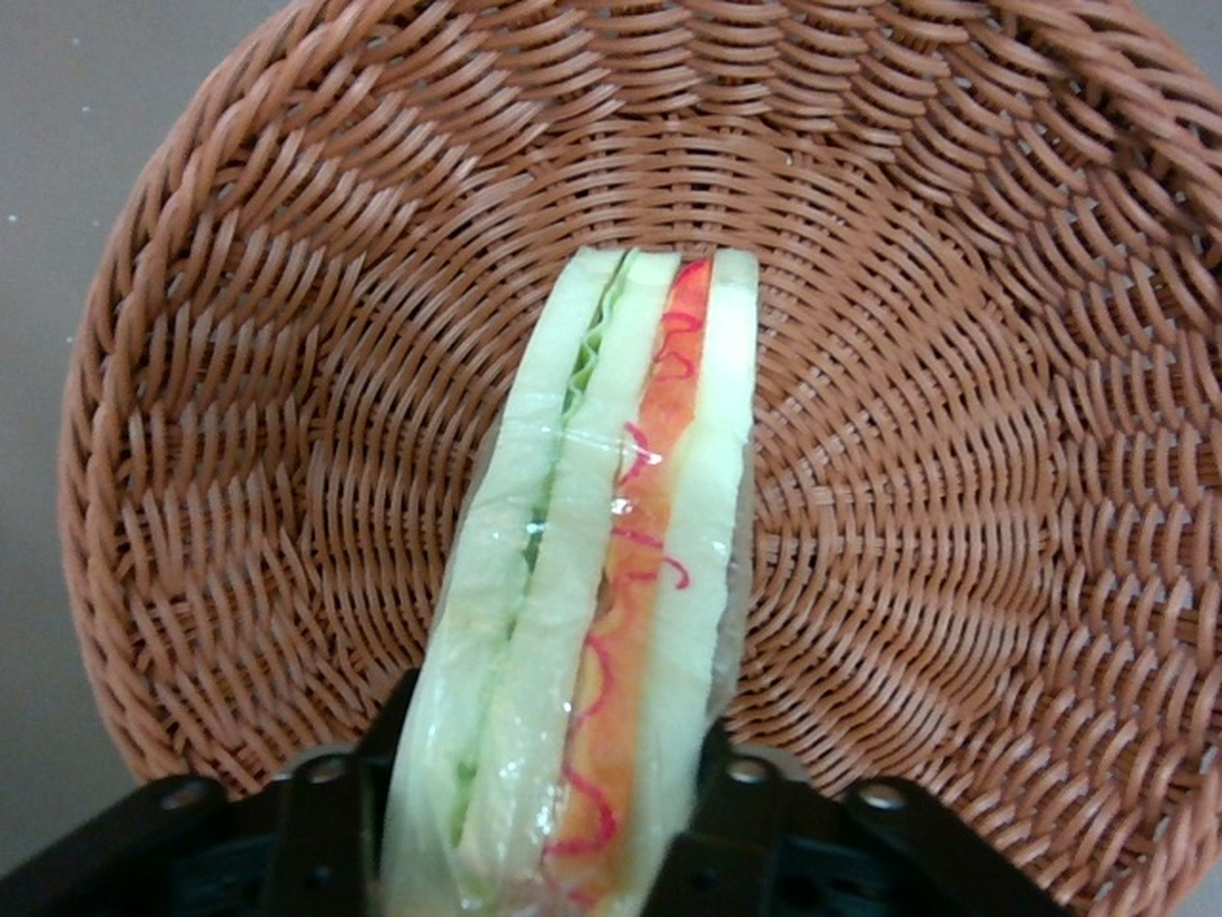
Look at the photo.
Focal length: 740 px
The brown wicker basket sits 8 inches from the camera.
